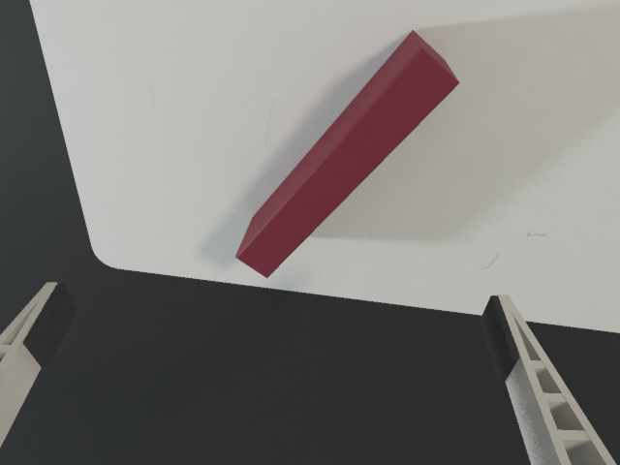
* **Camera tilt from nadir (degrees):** 34
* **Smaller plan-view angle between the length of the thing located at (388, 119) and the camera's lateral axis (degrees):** 52
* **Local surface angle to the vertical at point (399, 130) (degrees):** 90
